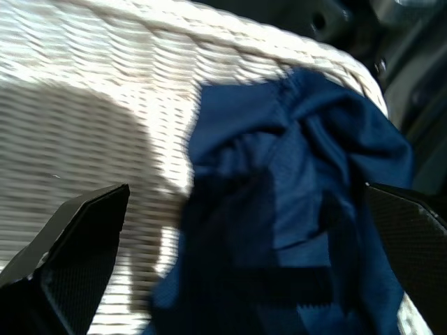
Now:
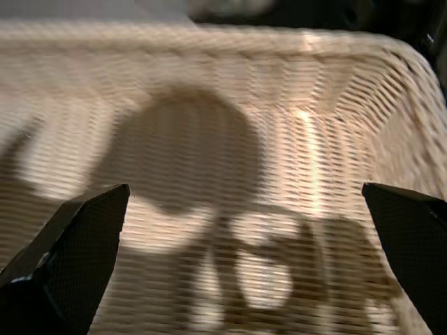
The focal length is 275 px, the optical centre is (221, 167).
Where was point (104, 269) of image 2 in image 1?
on the gripper
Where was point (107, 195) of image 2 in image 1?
on the gripper
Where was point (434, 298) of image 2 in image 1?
on the gripper
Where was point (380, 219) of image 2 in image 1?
on the gripper
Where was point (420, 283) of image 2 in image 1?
on the gripper
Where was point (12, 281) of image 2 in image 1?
on the gripper
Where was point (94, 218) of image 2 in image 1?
on the gripper
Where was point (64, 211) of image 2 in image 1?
on the gripper
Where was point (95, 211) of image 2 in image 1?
on the gripper
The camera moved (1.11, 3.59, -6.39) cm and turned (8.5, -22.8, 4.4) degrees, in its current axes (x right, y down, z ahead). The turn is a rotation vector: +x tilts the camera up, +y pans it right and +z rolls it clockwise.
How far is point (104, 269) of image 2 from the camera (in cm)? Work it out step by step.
Same point in image 1: it moves with the camera, so can't triangulate
Estimated depth ≈ 8.4 cm
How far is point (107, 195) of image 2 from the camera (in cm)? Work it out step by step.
Same point in image 1: it moves with the camera, so can't triangulate
Estimated depth ≈ 8.9 cm
